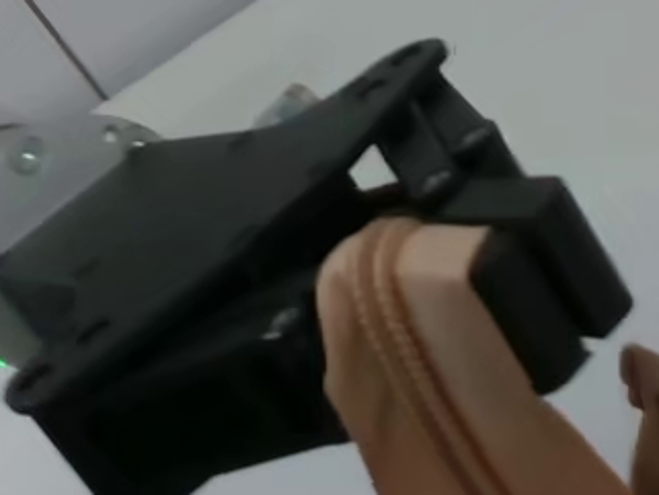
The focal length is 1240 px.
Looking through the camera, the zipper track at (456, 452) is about 14.5 cm away.
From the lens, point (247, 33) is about 73.8 cm away.
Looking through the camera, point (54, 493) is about 59.0 cm away.
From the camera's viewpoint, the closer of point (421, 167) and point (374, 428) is point (374, 428).
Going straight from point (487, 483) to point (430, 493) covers 0.8 cm.
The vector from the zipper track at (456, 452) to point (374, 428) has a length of 1.1 cm.
